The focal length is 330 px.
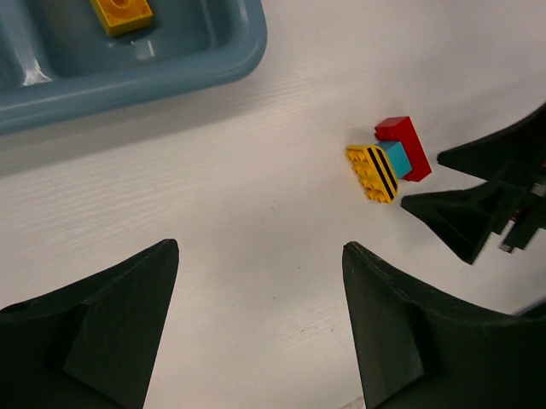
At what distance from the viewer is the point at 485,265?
425 mm

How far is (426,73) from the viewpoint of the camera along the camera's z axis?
0.343 m

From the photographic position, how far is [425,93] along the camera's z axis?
1.139ft

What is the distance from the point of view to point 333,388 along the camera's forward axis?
385 millimetres

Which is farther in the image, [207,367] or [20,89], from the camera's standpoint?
[207,367]

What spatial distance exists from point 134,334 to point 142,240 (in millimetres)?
195

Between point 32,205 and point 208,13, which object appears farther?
point 32,205

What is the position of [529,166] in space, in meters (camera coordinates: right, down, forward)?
(0.159, -0.026, 0.201)

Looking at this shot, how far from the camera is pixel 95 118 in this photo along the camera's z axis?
25.7 centimetres

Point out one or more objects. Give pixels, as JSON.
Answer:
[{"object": "yellow brick", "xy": [122, 13]}]

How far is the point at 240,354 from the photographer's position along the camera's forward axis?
1.106ft

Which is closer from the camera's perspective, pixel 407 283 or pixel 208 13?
pixel 407 283

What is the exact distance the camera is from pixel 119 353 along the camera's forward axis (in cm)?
9.3

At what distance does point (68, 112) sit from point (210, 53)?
0.083 meters

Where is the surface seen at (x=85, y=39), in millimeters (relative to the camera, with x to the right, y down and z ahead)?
(-132, -123, 237)

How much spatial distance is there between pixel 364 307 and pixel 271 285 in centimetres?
22.8

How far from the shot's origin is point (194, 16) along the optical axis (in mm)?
250

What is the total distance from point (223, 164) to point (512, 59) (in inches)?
13.87
